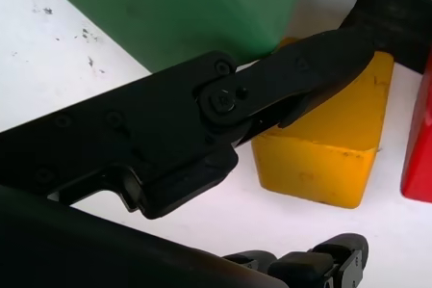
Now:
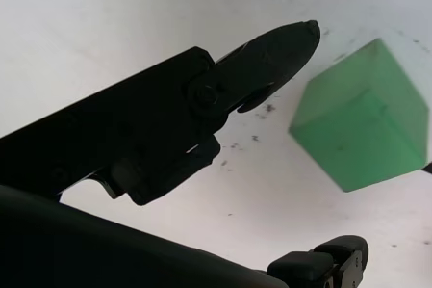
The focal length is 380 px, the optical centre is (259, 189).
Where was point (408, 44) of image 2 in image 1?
out of view
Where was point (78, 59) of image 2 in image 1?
out of view
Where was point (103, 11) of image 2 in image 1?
out of view
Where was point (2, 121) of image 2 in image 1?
out of view
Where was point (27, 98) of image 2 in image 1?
out of view
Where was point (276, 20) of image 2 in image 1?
out of view
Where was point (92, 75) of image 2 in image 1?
out of view
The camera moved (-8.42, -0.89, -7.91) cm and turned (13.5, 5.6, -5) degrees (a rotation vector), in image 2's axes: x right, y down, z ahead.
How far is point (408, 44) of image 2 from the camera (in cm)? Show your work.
Same point in image 1: out of view, so can't triangulate
Depth by eye ≈ 18.2 cm
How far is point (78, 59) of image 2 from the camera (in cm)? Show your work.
Same point in image 1: out of view, so can't triangulate
Depth by eye ≈ 25.7 cm
